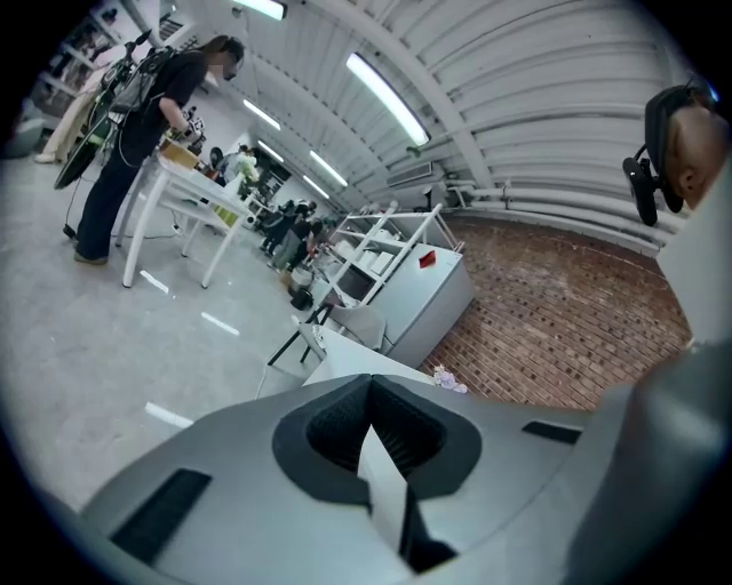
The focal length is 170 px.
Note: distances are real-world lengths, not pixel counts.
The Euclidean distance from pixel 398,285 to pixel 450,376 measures 36 inches.
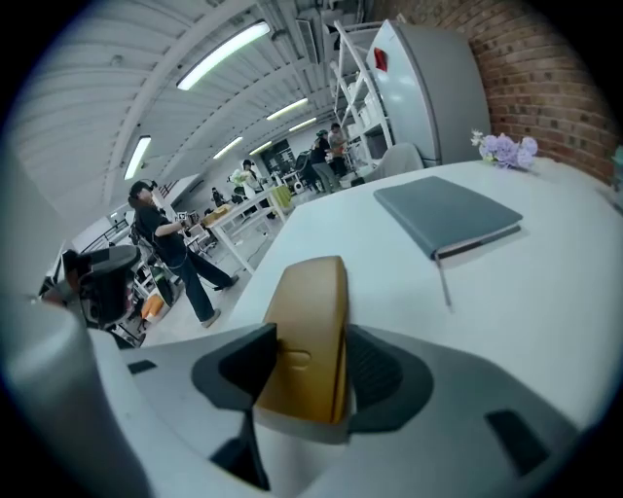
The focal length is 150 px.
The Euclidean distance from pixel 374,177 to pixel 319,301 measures 47 inches.
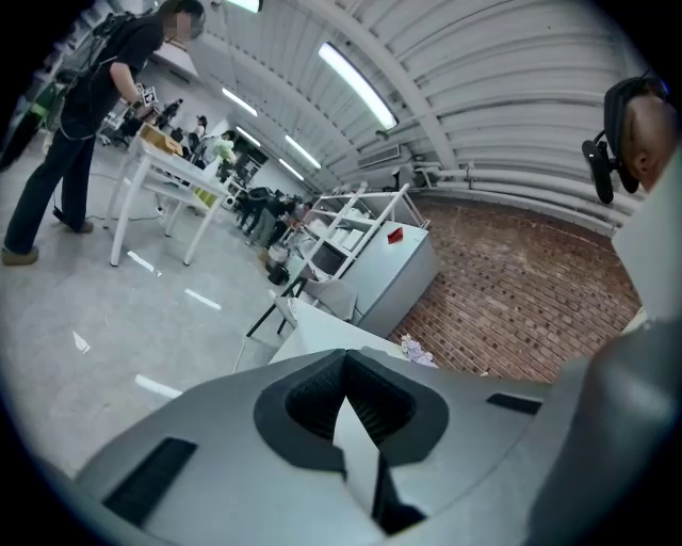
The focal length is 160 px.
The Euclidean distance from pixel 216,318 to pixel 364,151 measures 150 inches.
